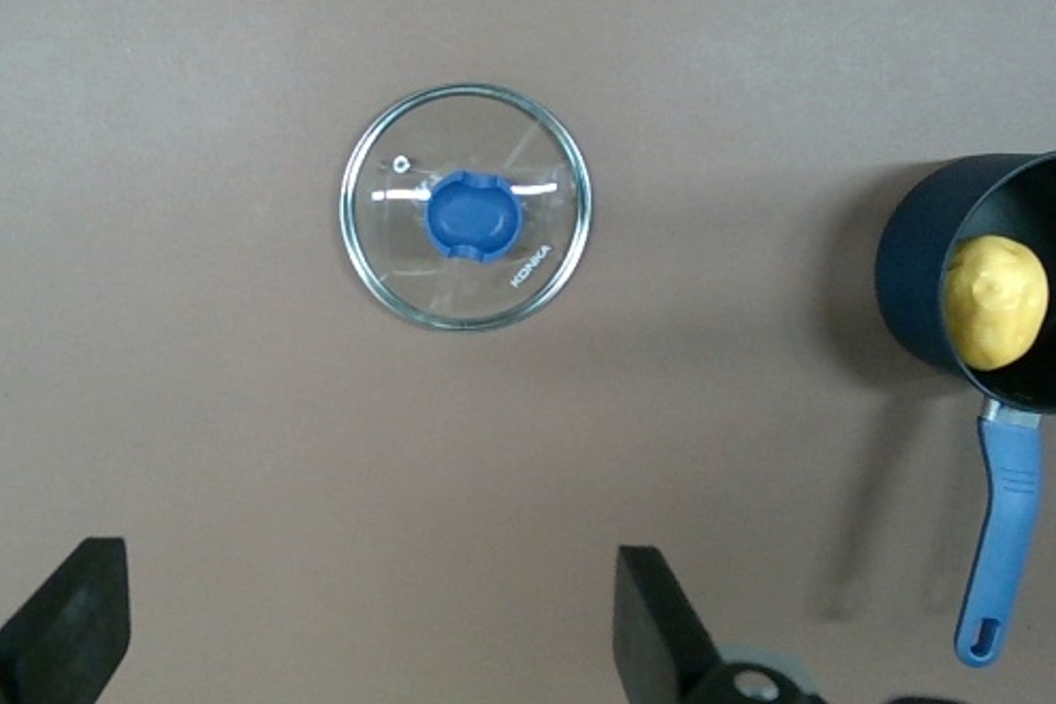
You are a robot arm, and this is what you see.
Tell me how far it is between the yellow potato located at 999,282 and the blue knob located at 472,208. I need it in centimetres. In the real scene, the yellow potato located at 999,282 and the blue knob located at 472,208 are separated by 35.1 centimetres, point to point.
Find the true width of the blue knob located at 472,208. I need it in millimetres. The blue knob located at 472,208 is roughly 59 millimetres across.
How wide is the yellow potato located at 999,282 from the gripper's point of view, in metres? Measured across, the yellow potato located at 999,282 comes to 0.062 metres.
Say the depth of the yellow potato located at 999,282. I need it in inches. The range from the camera to the yellow potato located at 999,282 is 21.2 inches.
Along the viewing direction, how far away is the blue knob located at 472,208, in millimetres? From the viewpoint of this photo, the blue knob located at 472,208 is 518 millimetres away.
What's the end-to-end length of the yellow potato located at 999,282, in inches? Along its longest axis, the yellow potato located at 999,282 measures 3.5 inches.
